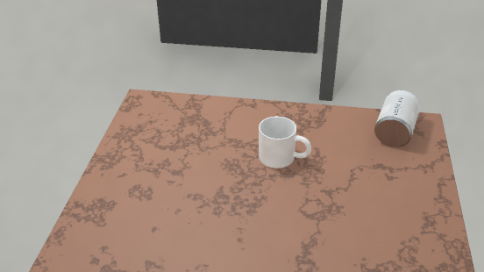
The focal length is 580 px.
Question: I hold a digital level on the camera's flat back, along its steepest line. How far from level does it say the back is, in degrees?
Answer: 52°

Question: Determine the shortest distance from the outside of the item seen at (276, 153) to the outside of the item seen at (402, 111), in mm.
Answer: 151mm

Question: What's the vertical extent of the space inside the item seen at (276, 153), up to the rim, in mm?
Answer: 70mm

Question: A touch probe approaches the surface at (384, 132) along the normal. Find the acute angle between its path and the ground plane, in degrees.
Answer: 0°

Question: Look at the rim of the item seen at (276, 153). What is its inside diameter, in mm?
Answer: 69mm

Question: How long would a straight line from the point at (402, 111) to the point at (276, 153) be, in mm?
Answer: 269mm

